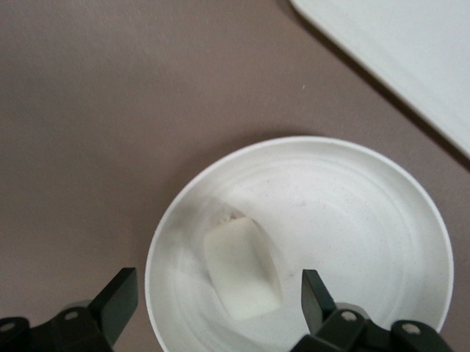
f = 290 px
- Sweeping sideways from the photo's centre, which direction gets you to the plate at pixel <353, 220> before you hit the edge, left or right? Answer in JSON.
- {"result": "right"}
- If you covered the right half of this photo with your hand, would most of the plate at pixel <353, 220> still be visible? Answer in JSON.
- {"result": "no"}
